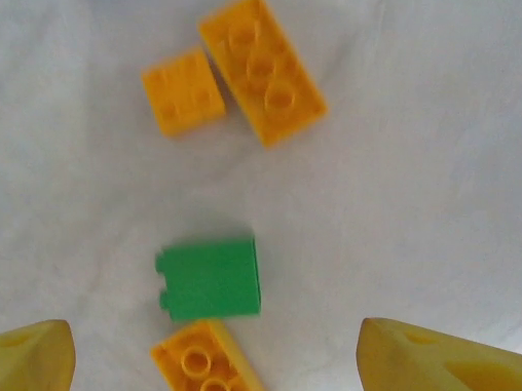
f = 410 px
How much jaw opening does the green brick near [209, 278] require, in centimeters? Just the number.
3.9
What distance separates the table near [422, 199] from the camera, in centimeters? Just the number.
18.7
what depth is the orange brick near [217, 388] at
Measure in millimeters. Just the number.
178
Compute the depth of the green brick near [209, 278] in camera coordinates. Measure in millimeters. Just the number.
168
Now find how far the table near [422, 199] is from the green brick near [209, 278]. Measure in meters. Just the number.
0.106
